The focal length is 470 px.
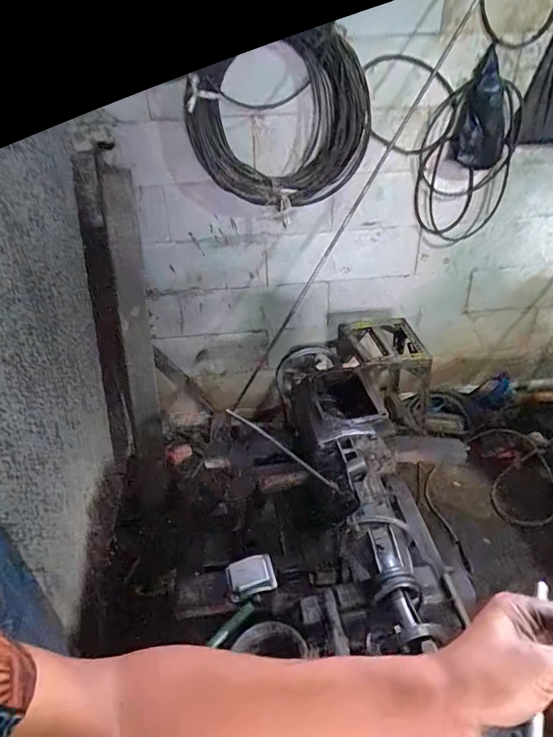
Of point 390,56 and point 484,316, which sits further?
point 484,316

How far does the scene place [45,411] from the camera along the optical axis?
132.3cm

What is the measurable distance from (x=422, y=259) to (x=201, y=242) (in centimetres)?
83.6

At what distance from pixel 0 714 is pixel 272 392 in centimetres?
178.3

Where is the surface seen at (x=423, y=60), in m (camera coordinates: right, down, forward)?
(0.420, -0.878, 1.350)

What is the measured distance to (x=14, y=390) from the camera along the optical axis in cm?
115.9

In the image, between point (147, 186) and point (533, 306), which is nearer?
point (147, 186)

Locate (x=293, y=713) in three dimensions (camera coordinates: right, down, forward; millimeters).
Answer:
(11, 228, 313)

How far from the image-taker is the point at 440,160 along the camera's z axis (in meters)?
1.544

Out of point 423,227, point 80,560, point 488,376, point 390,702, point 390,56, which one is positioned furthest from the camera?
point 488,376

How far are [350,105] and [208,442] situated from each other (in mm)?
1494

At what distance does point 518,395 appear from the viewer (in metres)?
2.146

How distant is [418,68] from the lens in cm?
134.8

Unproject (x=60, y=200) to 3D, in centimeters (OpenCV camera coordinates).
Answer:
(-75.5, -58.9, 165.6)

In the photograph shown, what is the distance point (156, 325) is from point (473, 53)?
1.456 meters

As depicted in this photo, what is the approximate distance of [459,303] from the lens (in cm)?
194.5

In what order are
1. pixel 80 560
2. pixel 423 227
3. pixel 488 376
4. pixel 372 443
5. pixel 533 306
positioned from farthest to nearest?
1. pixel 488 376
2. pixel 533 306
3. pixel 423 227
4. pixel 80 560
5. pixel 372 443

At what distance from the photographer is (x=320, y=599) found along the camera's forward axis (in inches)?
31.73

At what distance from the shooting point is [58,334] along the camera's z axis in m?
1.460

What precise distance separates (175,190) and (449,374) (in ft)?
4.702

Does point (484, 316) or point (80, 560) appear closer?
point (80, 560)

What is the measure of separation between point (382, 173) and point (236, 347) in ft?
2.976

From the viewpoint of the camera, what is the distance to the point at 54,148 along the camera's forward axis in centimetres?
167.7
